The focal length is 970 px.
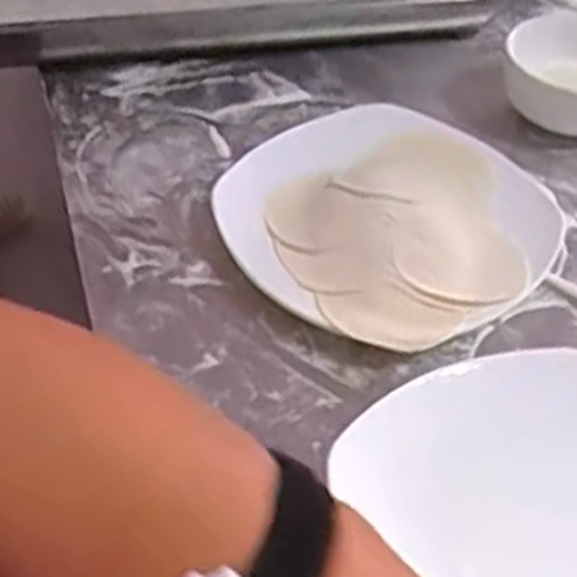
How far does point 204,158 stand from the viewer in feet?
2.059

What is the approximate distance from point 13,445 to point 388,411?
254mm

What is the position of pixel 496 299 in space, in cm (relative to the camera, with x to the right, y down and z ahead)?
(11.1, 0.5, 53.0)

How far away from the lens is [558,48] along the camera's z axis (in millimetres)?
678

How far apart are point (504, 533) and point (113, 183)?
0.316 meters

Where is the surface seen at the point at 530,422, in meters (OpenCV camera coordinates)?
(0.114, 0.063, 0.468)

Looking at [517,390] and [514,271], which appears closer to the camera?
[517,390]

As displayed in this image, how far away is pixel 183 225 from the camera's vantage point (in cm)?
58.0

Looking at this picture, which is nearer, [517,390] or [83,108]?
[517,390]

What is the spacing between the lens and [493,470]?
1.500 feet

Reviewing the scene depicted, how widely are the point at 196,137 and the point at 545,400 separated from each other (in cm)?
29.4

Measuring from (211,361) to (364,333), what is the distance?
8.2cm

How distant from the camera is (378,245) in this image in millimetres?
542

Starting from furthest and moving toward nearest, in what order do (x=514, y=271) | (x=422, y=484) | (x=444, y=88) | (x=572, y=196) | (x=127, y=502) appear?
(x=444, y=88)
(x=572, y=196)
(x=514, y=271)
(x=422, y=484)
(x=127, y=502)

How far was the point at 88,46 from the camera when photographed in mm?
686

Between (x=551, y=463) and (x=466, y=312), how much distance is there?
0.315 feet

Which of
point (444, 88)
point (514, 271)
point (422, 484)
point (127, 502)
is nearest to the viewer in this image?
point (127, 502)

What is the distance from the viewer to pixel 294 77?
706mm

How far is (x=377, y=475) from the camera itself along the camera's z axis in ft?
1.494

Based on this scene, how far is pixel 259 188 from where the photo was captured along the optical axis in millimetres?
588

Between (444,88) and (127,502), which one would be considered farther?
(444,88)

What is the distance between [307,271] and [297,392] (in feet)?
0.240

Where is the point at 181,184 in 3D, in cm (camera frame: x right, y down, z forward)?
(-6.8, -6.6, 61.1)
